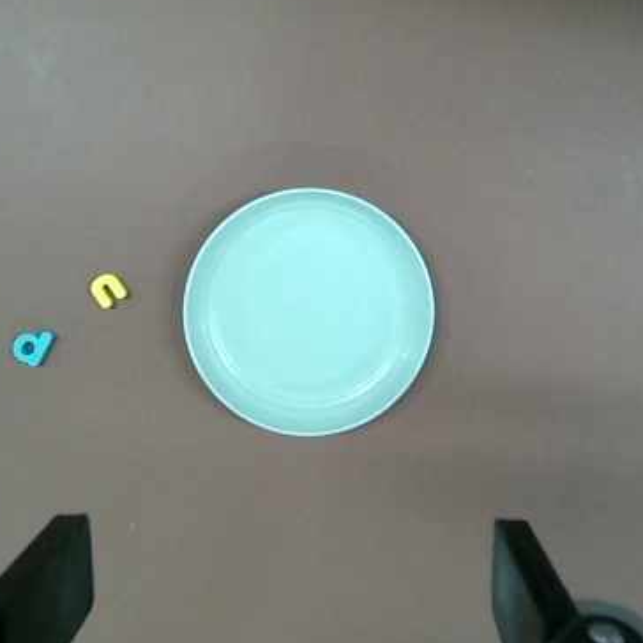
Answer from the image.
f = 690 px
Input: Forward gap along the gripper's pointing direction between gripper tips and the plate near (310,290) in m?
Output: 0.401
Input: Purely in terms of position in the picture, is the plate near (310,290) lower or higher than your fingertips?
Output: higher
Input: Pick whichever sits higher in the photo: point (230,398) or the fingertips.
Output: point (230,398)
